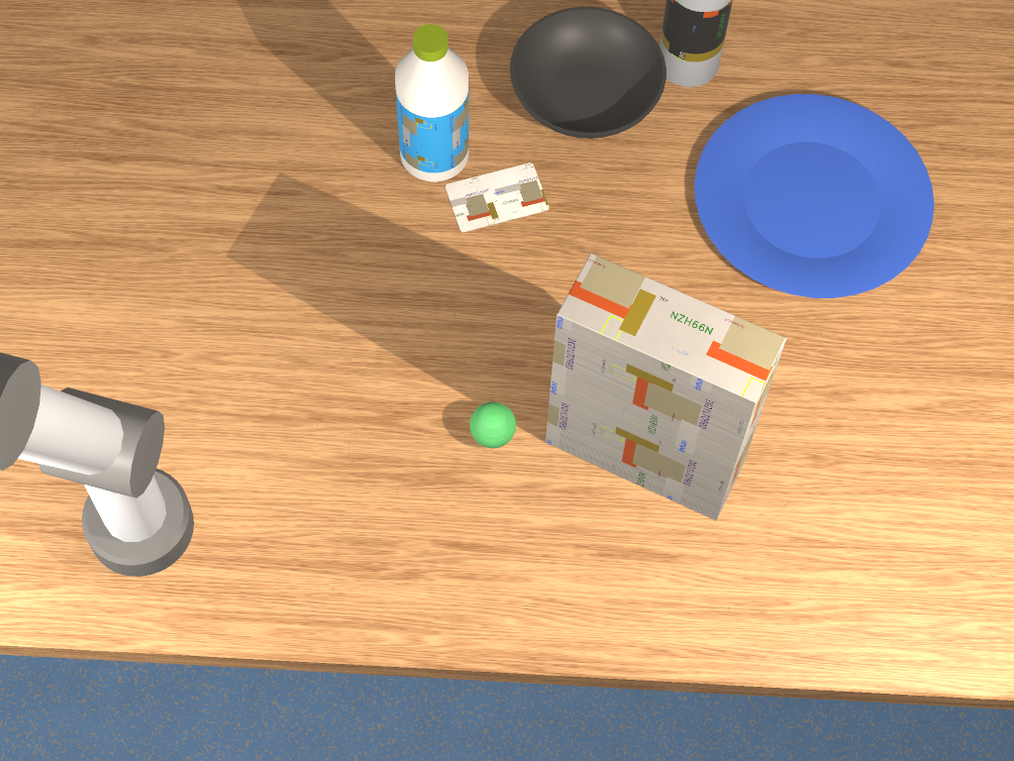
Operator: Tell me the distance from the camera to the spot at (110, 517). No need to be exact.
Robot: about 5 feet
Operator: Okay, how far behind the box near (658, 384) does the card near (496, 197) sit? No need to be exact.
Robot: about 1 foot
Operator: How far does the camera sit from the bowl near (587, 71)? No need to be exact.
Robot: about 6 feet
Operator: Estimate the camera's range to the spot at (699, 27). No need to be exact.
Robot: about 5 feet
